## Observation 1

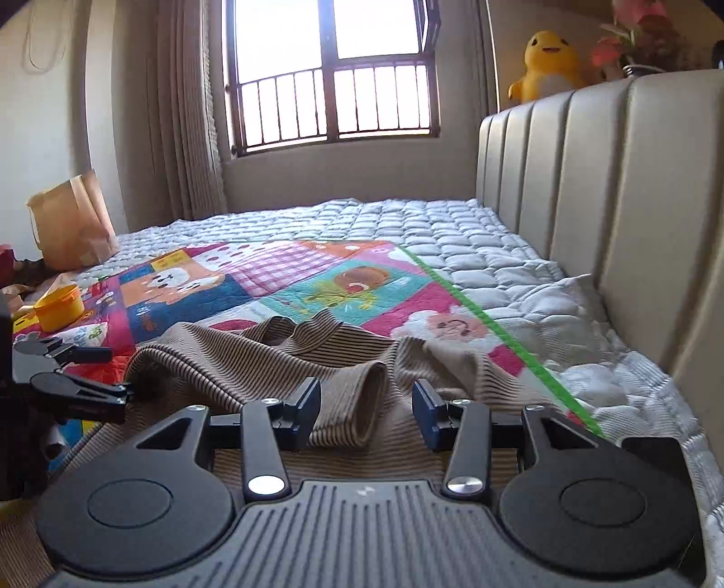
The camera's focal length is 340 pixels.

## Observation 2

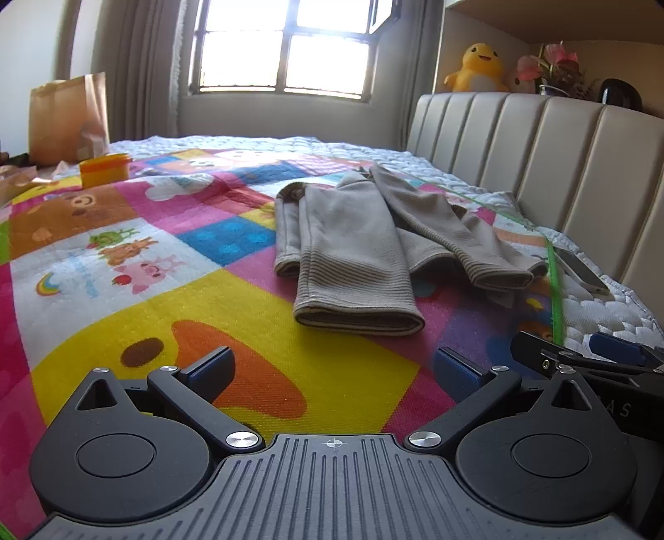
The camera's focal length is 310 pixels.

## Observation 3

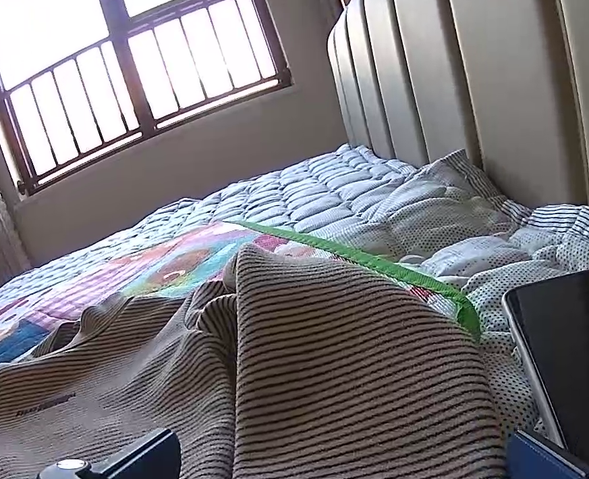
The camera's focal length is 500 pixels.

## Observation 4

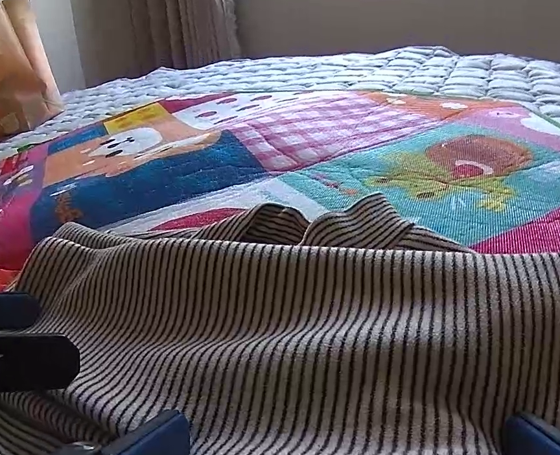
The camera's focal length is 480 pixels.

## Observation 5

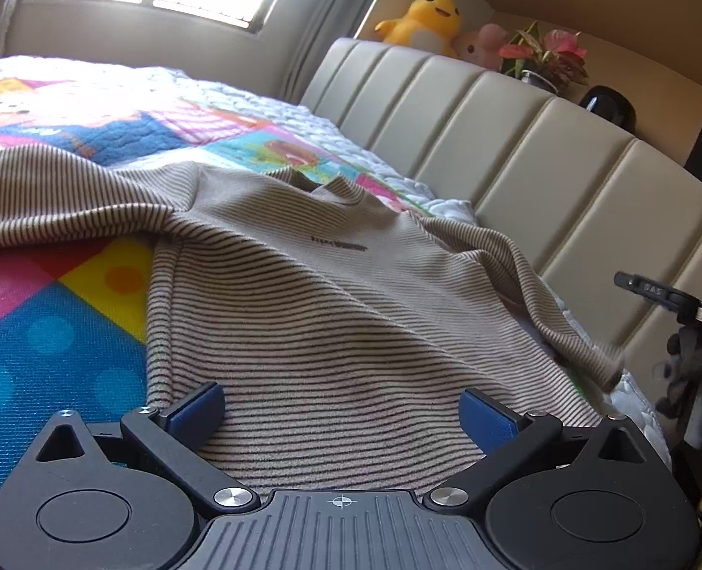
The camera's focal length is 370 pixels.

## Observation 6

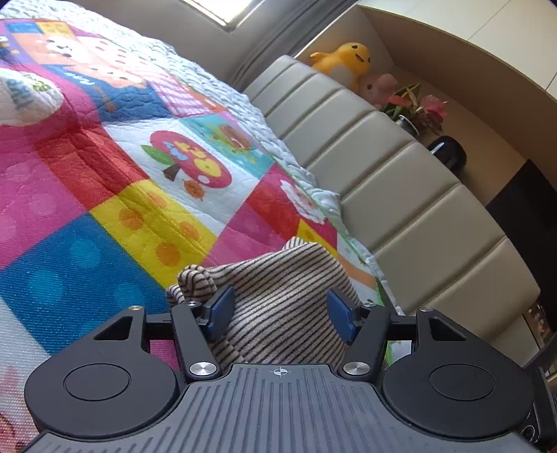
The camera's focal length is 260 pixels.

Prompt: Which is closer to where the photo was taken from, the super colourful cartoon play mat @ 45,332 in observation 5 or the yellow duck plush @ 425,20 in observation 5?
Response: It looks like the super colourful cartoon play mat is nearer.

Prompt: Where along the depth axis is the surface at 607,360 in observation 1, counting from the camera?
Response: I'd estimate 29.9 cm.

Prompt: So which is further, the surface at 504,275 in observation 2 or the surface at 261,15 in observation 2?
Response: The surface at 261,15 in observation 2 is the farther one.

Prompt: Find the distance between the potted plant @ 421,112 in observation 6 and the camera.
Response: Depth: 80.0 cm.

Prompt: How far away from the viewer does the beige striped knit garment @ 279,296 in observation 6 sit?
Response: Maybe 15.2 cm.

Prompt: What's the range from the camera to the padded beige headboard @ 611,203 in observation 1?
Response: Depth: 34.3 cm.

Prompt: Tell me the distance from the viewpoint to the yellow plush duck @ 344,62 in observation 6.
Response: Close to 112.5 cm.

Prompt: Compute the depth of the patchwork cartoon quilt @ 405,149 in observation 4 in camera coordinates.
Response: 41.0 cm.

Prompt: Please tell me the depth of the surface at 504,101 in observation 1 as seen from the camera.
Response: Around 100.1 cm.

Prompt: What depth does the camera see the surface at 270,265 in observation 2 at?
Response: Its depth is about 28.8 cm.

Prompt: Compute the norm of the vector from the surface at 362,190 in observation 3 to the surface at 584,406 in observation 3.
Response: Looks like 50.1 cm.

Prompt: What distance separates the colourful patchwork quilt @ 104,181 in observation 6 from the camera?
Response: I'd estimate 18.5 cm.

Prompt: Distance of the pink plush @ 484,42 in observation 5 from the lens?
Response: The depth is 111.7 cm.

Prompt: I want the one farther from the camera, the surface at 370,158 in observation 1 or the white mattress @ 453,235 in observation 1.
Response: The surface at 370,158 in observation 1, it's more distant.

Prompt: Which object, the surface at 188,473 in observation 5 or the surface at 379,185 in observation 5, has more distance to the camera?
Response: Farther: the surface at 379,185 in observation 5

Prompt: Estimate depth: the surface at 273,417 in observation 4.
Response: Depth: 14.0 cm.

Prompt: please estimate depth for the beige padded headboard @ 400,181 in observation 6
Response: The depth is 64.4 cm.

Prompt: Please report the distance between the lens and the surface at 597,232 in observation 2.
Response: It's about 42.7 cm away.

